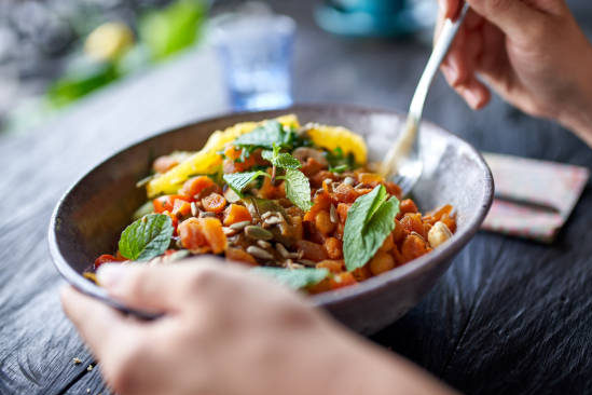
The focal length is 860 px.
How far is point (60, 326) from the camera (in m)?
0.460
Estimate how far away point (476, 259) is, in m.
0.496
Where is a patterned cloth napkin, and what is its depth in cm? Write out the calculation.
Location: (532, 195)
Endpoints: (493, 204), (586, 184)
Size in the image = sqrt((586 - 493)^2 + (204 - 184)^2) = 95 px
Physical size: about 6.0 cm
Distance = focal length * physical size / size in the image = 860 * 6.0 / 95 = 54.3 cm
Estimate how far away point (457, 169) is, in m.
0.467
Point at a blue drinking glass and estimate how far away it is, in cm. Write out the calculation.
Location: (257, 59)
Endpoints: (252, 15), (262, 109)
Size in the image = sqrt((262 - 252)^2 + (109 - 15)^2) = 95 px
Physical size: about 7.8 cm
Distance = focal length * physical size / size in the image = 860 * 7.8 / 95 = 70.6 cm
